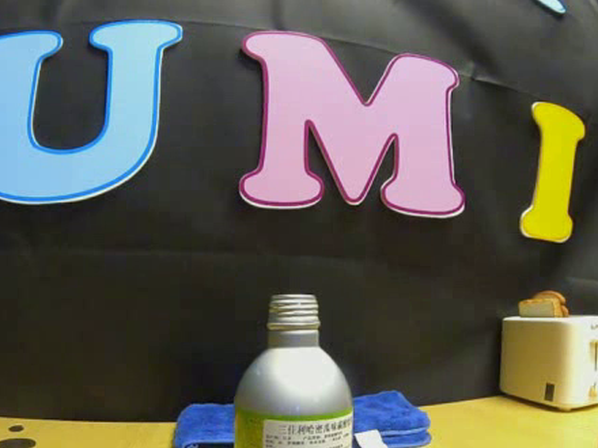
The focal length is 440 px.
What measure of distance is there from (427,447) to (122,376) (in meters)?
0.42

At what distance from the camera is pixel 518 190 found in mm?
772

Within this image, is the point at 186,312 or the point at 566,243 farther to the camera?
the point at 566,243

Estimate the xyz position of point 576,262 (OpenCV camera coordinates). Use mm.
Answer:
(631, 57, 839)

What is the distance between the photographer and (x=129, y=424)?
20.07 inches

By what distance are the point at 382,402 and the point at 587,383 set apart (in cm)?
41.1

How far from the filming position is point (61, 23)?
20.91 inches

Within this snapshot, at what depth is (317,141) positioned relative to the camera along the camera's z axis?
0.62 metres

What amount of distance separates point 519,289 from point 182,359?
0.63 meters

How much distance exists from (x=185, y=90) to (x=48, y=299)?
37.1cm

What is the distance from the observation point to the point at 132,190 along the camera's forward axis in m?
0.53

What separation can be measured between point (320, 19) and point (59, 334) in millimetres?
673

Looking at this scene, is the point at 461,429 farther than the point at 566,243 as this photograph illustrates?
No

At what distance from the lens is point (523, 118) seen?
2.589 feet

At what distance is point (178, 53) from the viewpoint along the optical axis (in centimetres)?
57.4

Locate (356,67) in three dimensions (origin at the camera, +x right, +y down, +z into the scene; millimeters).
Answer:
(98, -289, 658)

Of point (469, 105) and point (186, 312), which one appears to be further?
point (469, 105)

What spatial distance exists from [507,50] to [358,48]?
0.37 m

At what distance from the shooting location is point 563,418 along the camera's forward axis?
55.0cm

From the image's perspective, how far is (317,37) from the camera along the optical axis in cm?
64.2

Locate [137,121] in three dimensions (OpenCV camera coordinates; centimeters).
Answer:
(-20.2, -16.2, 53.3)
